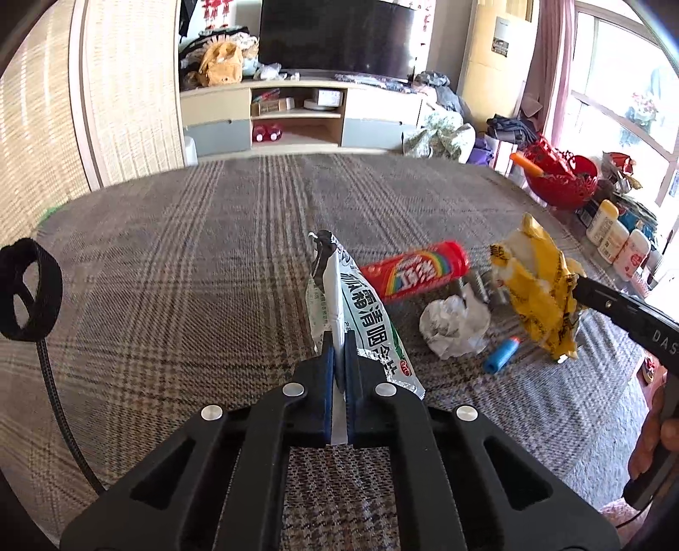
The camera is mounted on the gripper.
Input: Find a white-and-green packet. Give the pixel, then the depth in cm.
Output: 361,313, 13.7 centimeters
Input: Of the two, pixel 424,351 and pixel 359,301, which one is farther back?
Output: pixel 424,351
